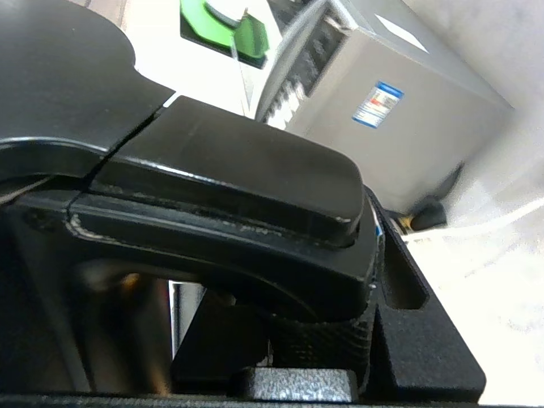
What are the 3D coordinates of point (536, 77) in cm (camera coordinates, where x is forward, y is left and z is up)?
(57.6, -42.6, 20.3)

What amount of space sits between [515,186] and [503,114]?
0.12 m

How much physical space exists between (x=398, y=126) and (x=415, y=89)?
60 mm

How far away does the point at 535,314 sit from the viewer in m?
0.53

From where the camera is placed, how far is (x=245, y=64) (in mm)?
809

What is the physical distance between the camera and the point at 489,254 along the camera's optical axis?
0.60 m

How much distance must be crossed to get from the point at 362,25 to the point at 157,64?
1.413 feet

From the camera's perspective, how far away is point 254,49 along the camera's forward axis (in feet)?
2.71

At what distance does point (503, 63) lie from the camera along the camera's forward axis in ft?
2.07

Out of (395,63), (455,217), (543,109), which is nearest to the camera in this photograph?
(395,63)

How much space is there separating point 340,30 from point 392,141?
0.19 metres

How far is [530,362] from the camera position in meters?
0.52

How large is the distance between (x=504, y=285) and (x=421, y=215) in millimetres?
184

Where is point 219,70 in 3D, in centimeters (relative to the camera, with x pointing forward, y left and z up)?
(79.4, 11.4, 28.7)

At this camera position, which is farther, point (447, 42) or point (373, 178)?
point (447, 42)

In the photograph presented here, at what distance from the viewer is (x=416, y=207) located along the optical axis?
704 mm

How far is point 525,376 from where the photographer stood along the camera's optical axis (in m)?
0.52

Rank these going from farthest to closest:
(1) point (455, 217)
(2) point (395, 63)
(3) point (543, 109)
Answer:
(1) point (455, 217), (3) point (543, 109), (2) point (395, 63)

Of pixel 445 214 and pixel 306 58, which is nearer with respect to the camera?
pixel 306 58

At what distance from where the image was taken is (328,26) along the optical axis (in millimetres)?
466

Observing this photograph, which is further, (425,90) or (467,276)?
(467,276)

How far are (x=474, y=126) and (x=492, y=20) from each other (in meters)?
0.26

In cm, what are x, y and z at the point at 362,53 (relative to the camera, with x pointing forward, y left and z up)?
(43.9, -11.0, 18.1)
